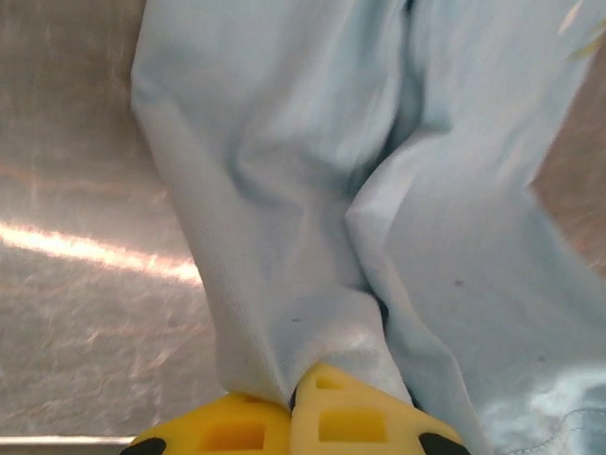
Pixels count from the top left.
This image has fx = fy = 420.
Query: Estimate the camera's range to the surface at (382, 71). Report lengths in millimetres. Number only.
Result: 172
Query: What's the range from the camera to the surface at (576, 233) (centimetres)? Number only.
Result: 29.0
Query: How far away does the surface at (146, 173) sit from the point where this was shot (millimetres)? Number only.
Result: 155
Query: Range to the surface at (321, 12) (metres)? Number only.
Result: 0.152
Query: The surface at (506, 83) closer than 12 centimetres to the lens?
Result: No
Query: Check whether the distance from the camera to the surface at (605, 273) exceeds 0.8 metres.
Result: No
